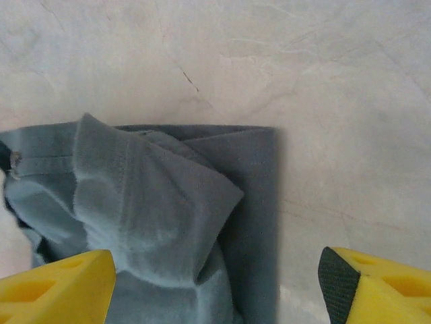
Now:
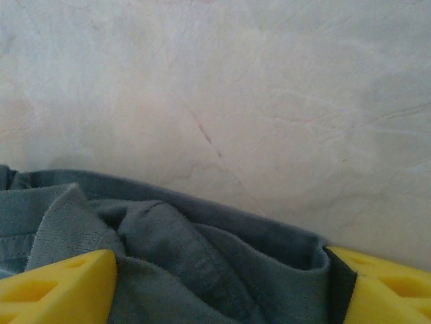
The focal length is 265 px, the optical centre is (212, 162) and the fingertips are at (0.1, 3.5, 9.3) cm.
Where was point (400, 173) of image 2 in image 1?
[300, 75]
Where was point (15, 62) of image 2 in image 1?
[40, 55]
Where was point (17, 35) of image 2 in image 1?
[43, 34]
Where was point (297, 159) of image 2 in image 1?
[245, 81]
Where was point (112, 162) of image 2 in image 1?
[120, 113]
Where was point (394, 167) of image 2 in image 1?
[297, 72]
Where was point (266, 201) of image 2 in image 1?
[228, 114]
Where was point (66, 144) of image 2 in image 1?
[81, 109]
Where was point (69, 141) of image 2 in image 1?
[84, 106]
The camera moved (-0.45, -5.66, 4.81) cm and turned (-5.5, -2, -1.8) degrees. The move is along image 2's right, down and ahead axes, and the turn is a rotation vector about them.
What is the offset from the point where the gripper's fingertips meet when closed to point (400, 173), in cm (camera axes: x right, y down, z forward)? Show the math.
Same point in image 1: (300, 75)
Lens distortion: small
Corrected for the turn = (300, 75) rotated by (5.5, 2, 1.8) degrees = (317, 48)
Shift in y = 48 − 173 = -125 px
Pixels from centre = 48 − 162 = -114 px
Depth = (focal length × move down − pixels from centre × move ahead) / shift = (265 × (-5.66) − (-114) × 4.81) / (-125) = (-1499.9 − (-548.34)) / (-125) = -951.56 / (-125) = 7.6 cm
Right of the camera = (x − centre x) × depth / focal length = (400 − 212) × 7.6 / 265 = 5.4 cm
Down from the camera = (y − centre y) × depth / focal length = (173 − 162) × 7.6 / 265 = 0.3 cm
Offset = (right, down, depth) − fingertips = (5.4, 0.3, 7.6) − (0.1, 3.5, 9.3) = (5.3, -3.2, -1.7) cm
Would closing now pinch that exact spot? no
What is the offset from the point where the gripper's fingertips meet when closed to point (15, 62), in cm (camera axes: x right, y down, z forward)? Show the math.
Same point in image 1: (40, 55)
Lens distortion: small
Corrected for the turn = (40, 55) rotated by (5.5, 2, 1.8) degrees = (49, 21)
Shift in y = 21 − 62 = -41 px
Pixels from centre = 21 − 162 = -141 px
Depth = (focal length × move down − pixels from centre × move ahead) / shift = (265 × (-5.66) − (-141) × 4.81) / (-41) = (-1499.9 − (-678.21)) / (-41) = -821.69 / (-41) = 20.0 cm
Right of the camera ≈ -15.0 cm
Down from the camera ≈ -7.7 cm
Offset = (right, down, depth) − fingertips = (-15.0, -7.7, 20.0) − (0.1, 3.5, 9.3) = (-15.1, -11.2, 10.7) cm
Would closing now pinch that exact spot? no
